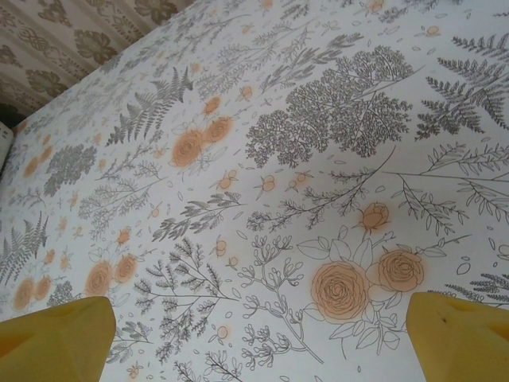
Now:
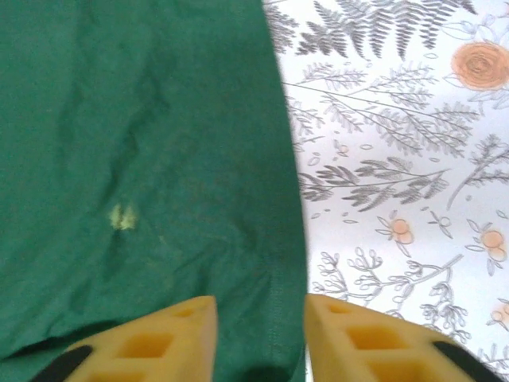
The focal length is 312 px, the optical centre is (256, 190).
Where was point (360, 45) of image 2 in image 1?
[500, 115]
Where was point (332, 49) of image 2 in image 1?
[460, 126]
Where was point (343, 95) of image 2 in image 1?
[488, 179]
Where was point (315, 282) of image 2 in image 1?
out of view
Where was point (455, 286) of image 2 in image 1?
out of view
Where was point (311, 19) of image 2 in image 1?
[426, 98]
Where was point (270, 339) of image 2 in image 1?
out of view
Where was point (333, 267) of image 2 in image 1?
out of view
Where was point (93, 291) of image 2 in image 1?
out of view
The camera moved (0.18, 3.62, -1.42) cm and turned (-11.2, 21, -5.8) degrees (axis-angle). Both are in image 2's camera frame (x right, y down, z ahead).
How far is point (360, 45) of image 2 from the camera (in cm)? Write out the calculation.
Same point in image 1: (500, 115)
Lens distortion: small
Corrected for the turn = (500, 115) rotated by (11.2, -21, 5.8) degrees = (367, 84)
Disparity in y = 84 - 45 = 39 px
Pixels from centre = 84 - 190 = -106 px
Depth = (focal length · move down - pixels from centre · move ahead) / disparity = (312 · 3.62 - (-106) · (-1.42)) / 39 = (1129.44 - 150.52) / 39 = 978.92 / 39 = 25.1 cm
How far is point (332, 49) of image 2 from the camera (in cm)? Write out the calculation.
Same point in image 1: (460, 126)
Lens distortion: small
Corrected for the turn = (460, 126) rotated by (11.2, -21, 5.8) degrees = (337, 88)
Disparity in y = 88 - 49 = 39 px
Pixels from centre = 88 - 190 = -102 px
Depth = (focal length · move down - pixels from centre · move ahead) / disparity = (312 · 3.62 - (-102) · (-1.42)) / 39 = (1129.44 - 144.84) / 39 = 984.6 / 39 = 25.2 cm
